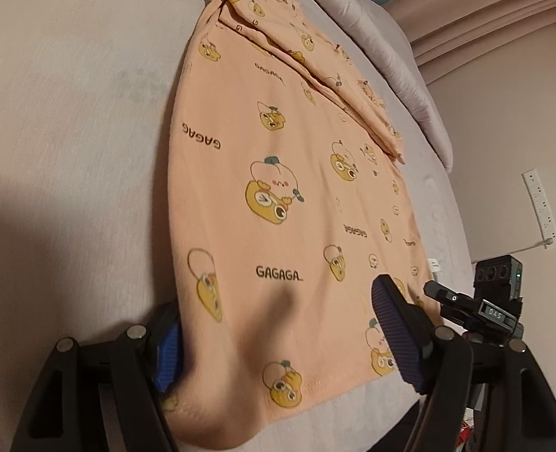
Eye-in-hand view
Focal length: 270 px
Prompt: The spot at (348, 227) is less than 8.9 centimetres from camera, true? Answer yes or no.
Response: No.

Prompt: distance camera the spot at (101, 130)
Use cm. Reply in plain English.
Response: Measured from the camera, the spot at (101, 130) is 9.9 centimetres away.

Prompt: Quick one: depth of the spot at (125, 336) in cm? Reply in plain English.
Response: The z-distance from the camera to the spot at (125, 336) is 7.3 centimetres.

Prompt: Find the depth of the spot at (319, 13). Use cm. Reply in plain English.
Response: The spot at (319, 13) sits 42.3 centimetres from the camera.

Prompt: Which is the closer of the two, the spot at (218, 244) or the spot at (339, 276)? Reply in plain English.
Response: Between the spot at (339, 276) and the spot at (218, 244), the nearer to the camera turns out to be the spot at (218, 244).

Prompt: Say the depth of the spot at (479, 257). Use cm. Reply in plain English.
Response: The camera sees the spot at (479, 257) at a depth of 108.7 centimetres.

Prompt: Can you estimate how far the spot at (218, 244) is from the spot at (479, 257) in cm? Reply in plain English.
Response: The distance from the spot at (479, 257) to the spot at (218, 244) is 141.5 centimetres.

